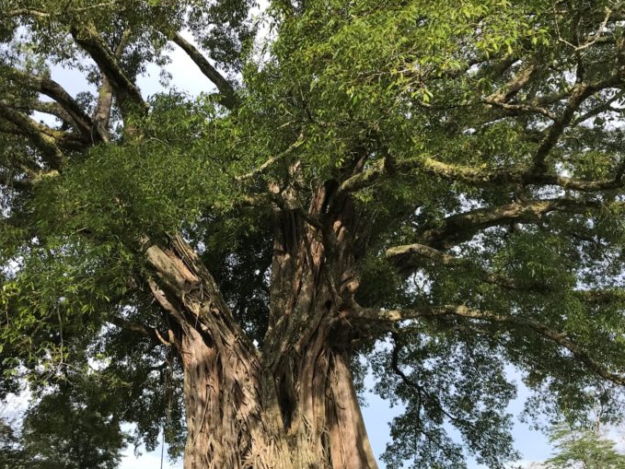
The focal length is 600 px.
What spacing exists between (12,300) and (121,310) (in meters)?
4.64

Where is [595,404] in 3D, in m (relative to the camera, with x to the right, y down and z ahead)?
(4.85, 2.96, 10.81)

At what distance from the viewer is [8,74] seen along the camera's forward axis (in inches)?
349

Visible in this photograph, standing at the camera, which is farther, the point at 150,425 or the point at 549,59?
the point at 150,425

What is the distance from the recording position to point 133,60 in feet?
40.2

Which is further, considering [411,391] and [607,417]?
[411,391]

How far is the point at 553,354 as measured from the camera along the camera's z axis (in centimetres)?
1001

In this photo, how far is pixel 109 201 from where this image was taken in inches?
264

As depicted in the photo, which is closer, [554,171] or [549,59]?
[549,59]

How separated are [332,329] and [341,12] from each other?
5.93m

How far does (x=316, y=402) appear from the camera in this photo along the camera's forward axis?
406 inches

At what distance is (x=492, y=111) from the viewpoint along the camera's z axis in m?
7.69

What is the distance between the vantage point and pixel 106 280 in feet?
23.2

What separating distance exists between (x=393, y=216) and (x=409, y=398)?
4.90 m

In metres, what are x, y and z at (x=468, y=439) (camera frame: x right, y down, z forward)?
(3.37, 4.50, 13.35)

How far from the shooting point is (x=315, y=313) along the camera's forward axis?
10363 mm

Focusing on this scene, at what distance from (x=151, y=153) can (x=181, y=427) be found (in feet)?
29.8

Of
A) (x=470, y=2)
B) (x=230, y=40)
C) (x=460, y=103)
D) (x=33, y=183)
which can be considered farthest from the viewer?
(x=230, y=40)

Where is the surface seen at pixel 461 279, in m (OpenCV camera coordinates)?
(2.16, 0.67, 9.00)

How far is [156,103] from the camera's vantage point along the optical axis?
925cm

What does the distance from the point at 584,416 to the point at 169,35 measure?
9.70 meters

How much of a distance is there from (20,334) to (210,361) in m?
3.44

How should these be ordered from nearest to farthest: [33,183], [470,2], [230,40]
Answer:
[470,2] < [33,183] < [230,40]
